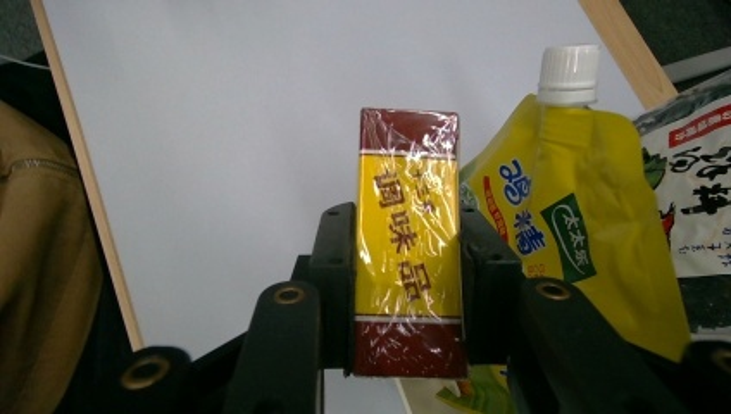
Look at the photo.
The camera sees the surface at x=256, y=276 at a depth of 294 mm.
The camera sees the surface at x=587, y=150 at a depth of 137 mm.
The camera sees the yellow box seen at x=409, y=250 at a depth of 89 mm.
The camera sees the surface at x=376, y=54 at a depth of 360 mm.
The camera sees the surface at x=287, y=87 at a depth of 339 mm.
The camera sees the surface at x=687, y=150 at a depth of 209 mm.
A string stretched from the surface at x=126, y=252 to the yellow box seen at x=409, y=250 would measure 277 mm.
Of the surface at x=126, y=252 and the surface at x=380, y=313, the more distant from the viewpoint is the surface at x=126, y=252.
